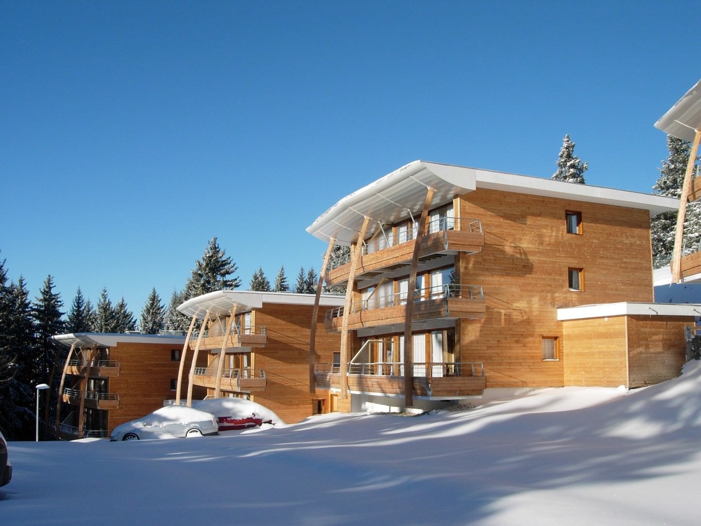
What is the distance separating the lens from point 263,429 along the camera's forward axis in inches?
1131

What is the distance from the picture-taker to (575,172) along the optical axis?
55.4 metres

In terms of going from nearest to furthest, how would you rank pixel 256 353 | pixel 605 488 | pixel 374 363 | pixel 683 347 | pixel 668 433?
pixel 605 488 → pixel 668 433 → pixel 683 347 → pixel 374 363 → pixel 256 353

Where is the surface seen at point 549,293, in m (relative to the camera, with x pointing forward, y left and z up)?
(27.21, -8.16, -1.27)

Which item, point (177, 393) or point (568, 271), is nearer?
point (568, 271)

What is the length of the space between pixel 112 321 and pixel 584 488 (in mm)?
72790

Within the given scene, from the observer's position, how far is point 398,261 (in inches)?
1078

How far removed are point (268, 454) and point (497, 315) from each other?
14213 mm

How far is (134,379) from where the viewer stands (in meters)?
48.9

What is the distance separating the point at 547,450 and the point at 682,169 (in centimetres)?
4668

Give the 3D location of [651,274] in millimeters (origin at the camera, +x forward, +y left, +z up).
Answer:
(29661, -13455, -512)

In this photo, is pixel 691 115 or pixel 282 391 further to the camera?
pixel 282 391

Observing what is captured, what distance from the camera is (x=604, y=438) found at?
15885 millimetres

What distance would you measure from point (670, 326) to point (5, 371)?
41656 mm

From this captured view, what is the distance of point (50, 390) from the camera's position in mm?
55304

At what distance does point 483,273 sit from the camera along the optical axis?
85.9 feet

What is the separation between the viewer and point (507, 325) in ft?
86.2

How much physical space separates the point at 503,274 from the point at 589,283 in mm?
4344

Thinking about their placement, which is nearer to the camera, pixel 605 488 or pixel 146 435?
pixel 605 488

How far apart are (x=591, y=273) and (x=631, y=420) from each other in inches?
475

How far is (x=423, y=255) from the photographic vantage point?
26360 mm

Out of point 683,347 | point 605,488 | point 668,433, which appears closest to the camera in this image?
point 605,488

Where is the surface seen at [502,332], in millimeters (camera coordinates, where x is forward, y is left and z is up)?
(26190, -5994, -2742)
